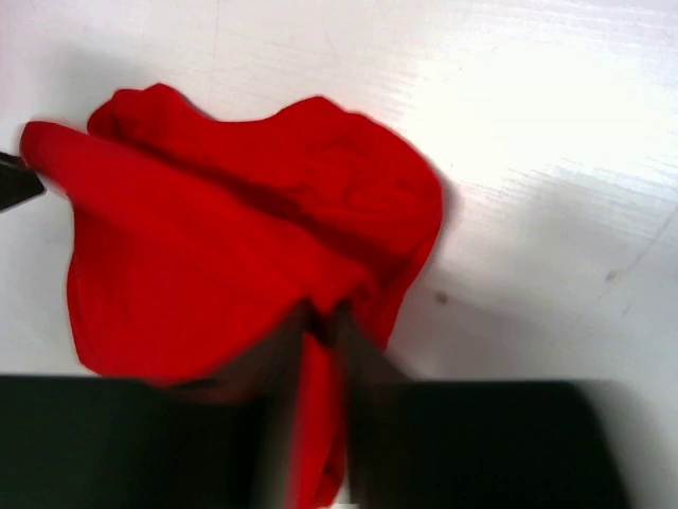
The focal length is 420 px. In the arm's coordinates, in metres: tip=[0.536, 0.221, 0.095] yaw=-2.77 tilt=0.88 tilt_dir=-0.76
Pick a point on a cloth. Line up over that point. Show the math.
Cloth: pixel (213, 223)
Going straight down, the gripper lands at: (383, 283)
Gap right in the picture ≈ -0.083 m
Gap up in the picture ≈ 0.028 m
Picture right, in the arm's axes = (cos(yaw), sin(yaw)) = (cos(-2.77), sin(-2.77)) = (-0.932, -0.363)
Picture up, in the arm's axes = (-sin(yaw), cos(yaw)) = (0.363, -0.932)
Move = gap right × picture right + gap up × picture up = -0.083 × (-0.932, -0.363) + 0.028 × (0.363, -0.932) = (0.088, 0.004) m
Goal = tip + move = (0.536, 0.221) + (0.088, 0.004) = (0.624, 0.225) m
Length of the move = √(0.088² + 0.004²) = 0.088 m
Lined up before the move (within 0.02 m)? 0.088 ≥ 0.02, so no
